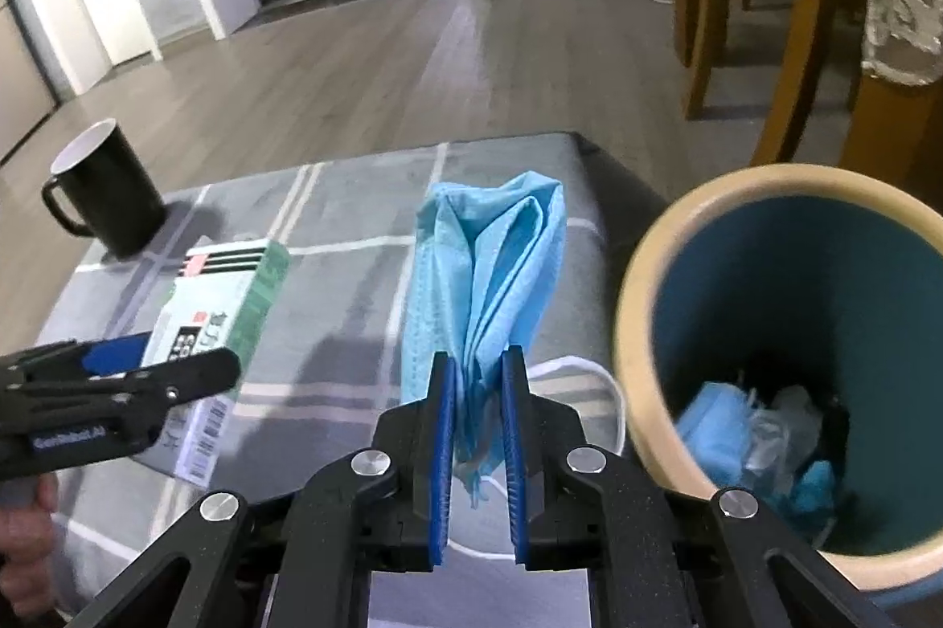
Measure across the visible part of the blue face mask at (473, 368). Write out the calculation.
Real size ≈ 8.1 cm
Edge pixels: (460, 475), (496, 188)
Apparent size = √((496 - 460)² + (475 - 188)²) = 289 px
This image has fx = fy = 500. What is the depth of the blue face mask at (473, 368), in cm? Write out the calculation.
Depth = focal length × real size / apparent size = 500 × 8.1 / 289 = 14.0 cm
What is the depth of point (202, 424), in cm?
17.4
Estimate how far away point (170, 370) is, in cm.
16.1
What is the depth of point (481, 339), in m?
0.12
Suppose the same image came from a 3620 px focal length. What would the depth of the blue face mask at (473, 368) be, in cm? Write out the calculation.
Depth = focal length × real size / apparent size = 3620 × 8.1 / 289 = 101.5 cm
